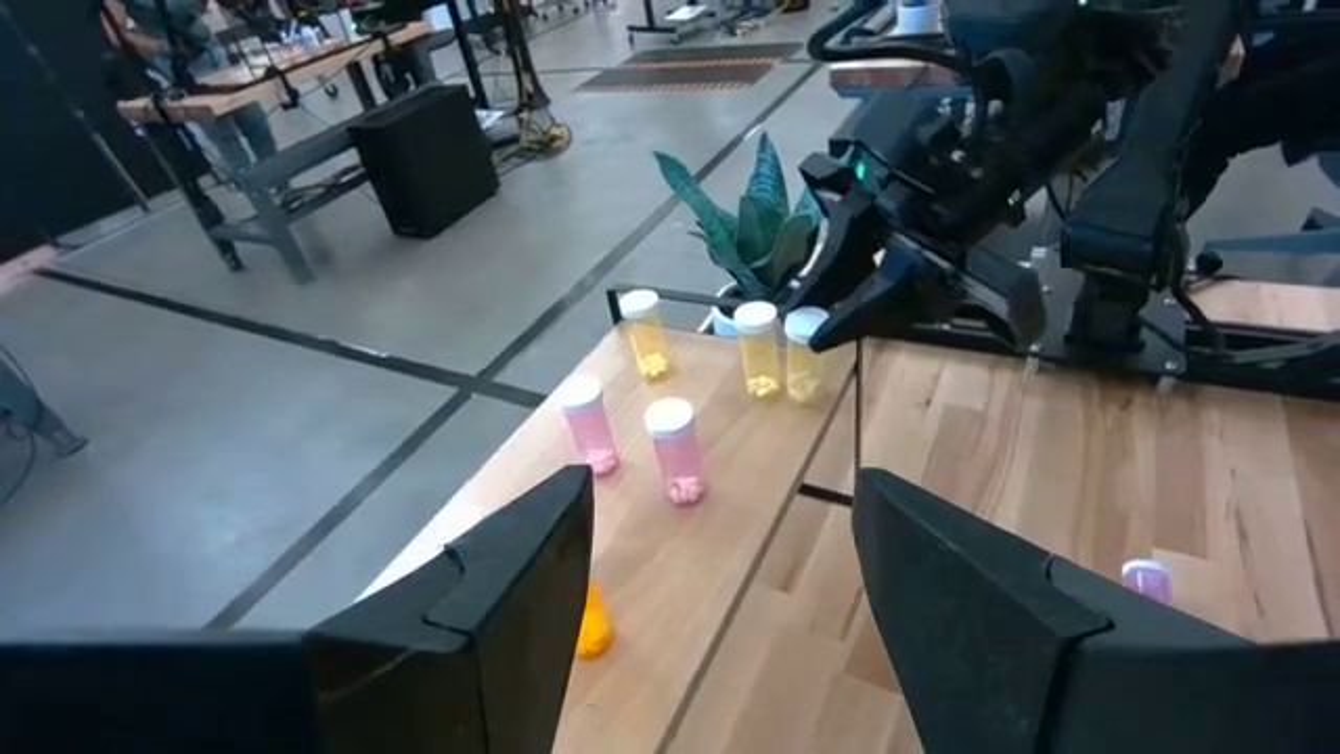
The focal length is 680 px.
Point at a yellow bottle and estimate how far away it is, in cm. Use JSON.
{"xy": [756, 315], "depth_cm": 43.3}
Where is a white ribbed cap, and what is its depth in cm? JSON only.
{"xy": [666, 417], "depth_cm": 36.3}
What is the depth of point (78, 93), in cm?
381.8
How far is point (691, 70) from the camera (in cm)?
492.3
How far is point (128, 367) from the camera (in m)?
2.800
